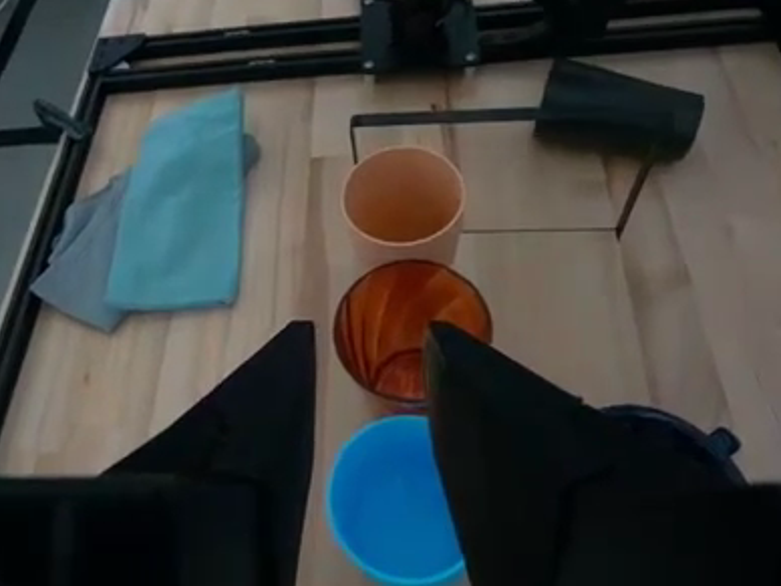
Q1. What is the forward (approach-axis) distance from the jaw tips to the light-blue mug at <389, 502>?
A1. 244 millimetres

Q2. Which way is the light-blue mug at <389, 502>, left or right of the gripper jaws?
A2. right

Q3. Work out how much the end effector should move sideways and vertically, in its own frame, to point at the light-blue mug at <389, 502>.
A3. 33 millimetres right, 246 millimetres down

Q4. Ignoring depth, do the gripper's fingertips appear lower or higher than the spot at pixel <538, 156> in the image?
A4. lower

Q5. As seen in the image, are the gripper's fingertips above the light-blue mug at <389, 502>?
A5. yes

